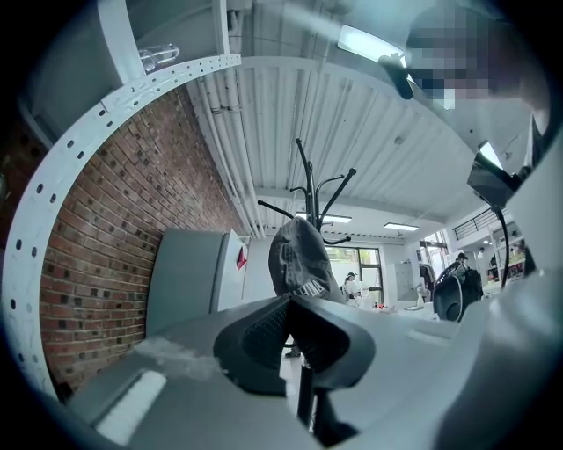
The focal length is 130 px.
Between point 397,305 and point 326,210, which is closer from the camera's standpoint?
point 326,210

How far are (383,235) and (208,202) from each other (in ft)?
16.960

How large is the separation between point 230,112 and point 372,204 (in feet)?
9.159

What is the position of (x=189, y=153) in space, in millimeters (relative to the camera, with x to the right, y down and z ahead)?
(-907, -710, 1008)

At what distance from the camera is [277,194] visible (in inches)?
94.68

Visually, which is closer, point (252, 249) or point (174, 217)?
point (174, 217)

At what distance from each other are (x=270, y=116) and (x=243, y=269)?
5.539 feet

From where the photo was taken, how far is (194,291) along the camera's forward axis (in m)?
0.644

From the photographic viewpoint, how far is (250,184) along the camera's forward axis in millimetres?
1816

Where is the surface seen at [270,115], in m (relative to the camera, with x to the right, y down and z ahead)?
(-0.166, -1.303, 1.265)

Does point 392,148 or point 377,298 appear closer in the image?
point 392,148

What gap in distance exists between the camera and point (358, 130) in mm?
1297

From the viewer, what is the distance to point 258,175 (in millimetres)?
2183

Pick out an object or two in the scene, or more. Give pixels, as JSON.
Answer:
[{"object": "cap", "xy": [299, 260]}]

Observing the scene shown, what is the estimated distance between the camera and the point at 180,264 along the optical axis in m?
0.700

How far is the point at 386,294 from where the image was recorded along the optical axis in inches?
138.40

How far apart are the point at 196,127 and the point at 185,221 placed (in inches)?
37.72

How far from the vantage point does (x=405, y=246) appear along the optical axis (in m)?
4.073
